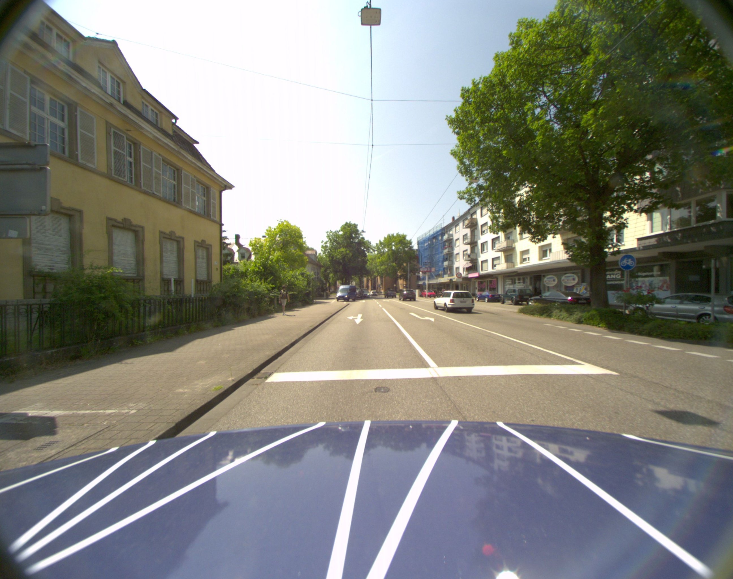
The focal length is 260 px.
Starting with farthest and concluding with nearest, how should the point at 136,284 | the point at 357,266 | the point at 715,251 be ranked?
the point at 357,266
the point at 715,251
the point at 136,284

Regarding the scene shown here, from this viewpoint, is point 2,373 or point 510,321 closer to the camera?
point 2,373

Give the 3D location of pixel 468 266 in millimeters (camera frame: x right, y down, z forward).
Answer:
(16578, -4317, 42628)

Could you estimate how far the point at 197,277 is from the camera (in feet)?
50.0

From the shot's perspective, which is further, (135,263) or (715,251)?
(715,251)

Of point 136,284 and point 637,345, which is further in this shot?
point 136,284

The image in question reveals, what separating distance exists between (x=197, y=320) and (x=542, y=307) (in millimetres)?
17086

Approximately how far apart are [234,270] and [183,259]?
16.3 ft

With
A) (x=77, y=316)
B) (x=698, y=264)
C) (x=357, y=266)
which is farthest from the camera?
(x=357, y=266)

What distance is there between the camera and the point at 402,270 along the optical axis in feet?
252

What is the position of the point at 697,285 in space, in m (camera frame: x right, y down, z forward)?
(17.68, -0.34, 13.80)

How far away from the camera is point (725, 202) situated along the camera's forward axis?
11610 mm

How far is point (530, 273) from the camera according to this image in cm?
2821

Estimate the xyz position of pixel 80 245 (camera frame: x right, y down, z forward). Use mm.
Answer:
(-10168, -1647, 9115)

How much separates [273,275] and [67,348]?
1459 cm

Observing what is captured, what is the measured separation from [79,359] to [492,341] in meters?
10.7

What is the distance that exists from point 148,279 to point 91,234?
9.26ft

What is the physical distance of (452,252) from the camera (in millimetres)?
55074

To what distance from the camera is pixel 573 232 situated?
38.9 feet

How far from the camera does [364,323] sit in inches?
512

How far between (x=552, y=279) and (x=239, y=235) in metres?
51.0

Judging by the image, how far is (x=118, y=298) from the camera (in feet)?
21.0

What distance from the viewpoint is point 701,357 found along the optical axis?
671 centimetres
